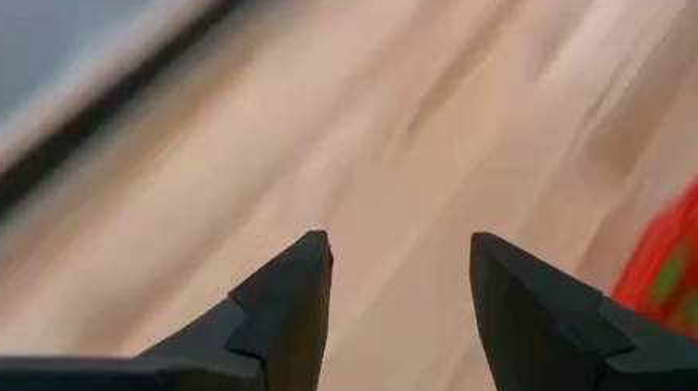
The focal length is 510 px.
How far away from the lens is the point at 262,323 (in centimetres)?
6.7

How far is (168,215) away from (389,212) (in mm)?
132

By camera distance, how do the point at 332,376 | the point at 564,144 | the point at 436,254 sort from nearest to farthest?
the point at 332,376
the point at 436,254
the point at 564,144

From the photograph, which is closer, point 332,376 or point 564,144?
point 332,376

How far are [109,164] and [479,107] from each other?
24.2 cm

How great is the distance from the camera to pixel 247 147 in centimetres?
32.0

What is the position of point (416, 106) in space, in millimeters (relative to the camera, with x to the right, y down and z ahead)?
(46, -61, 347)

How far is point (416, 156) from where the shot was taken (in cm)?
33.6

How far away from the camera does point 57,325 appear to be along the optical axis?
276 mm

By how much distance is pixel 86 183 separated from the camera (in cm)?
29.9

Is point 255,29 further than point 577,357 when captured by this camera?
Yes

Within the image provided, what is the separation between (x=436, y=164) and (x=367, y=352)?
0.13 meters

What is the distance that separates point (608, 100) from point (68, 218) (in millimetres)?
371

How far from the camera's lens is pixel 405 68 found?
1.162ft

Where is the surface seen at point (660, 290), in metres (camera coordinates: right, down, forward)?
(0.199, 0.061, 0.323)

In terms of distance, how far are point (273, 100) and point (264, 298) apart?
272 millimetres

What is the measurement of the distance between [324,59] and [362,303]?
0.17 m

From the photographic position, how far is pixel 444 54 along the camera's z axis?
36.2 centimetres

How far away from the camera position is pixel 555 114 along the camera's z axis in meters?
0.36

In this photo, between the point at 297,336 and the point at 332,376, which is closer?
the point at 297,336

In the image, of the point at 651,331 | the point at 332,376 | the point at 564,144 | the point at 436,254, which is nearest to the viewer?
the point at 651,331

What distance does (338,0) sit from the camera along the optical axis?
0.36 meters

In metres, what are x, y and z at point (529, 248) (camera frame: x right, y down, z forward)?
(0.116, 0.034, 0.328)
